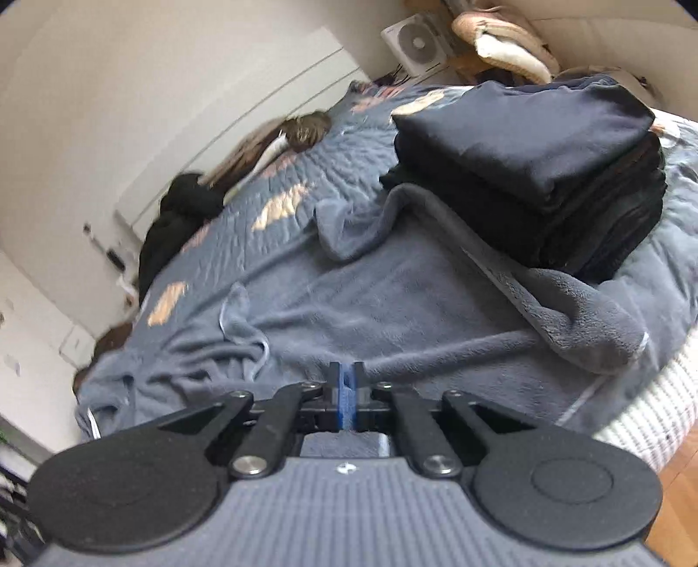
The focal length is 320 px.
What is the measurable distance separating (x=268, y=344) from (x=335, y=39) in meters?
1.820

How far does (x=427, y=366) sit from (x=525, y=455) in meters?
0.234

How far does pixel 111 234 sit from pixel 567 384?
7.949ft

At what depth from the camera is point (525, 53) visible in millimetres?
765

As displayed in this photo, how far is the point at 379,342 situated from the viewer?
0.355 meters

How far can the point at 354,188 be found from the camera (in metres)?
0.726

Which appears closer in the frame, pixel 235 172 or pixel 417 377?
pixel 417 377

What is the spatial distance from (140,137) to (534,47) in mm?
2087

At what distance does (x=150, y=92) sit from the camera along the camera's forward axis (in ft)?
4.608

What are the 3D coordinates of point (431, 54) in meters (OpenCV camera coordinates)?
(0.455, -1.286, 1.355)

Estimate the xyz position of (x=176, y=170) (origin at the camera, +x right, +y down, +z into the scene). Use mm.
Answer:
(-1011, -731, 1646)

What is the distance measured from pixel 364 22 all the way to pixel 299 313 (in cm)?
187.9

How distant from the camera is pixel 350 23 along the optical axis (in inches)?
55.45

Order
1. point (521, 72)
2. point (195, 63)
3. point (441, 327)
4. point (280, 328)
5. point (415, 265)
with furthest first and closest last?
point (195, 63) → point (521, 72) → point (280, 328) → point (415, 265) → point (441, 327)

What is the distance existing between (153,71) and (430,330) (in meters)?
2.107

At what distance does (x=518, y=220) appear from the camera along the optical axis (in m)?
0.285

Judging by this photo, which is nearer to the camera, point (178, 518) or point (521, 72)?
point (178, 518)

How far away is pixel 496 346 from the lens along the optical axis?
248 mm

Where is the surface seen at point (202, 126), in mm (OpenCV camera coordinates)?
(-828, -964, 1560)

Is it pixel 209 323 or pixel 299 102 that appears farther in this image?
pixel 299 102

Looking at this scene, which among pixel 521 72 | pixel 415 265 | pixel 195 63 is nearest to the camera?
pixel 415 265

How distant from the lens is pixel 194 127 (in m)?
1.554

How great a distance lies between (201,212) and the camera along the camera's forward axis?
144.3 centimetres
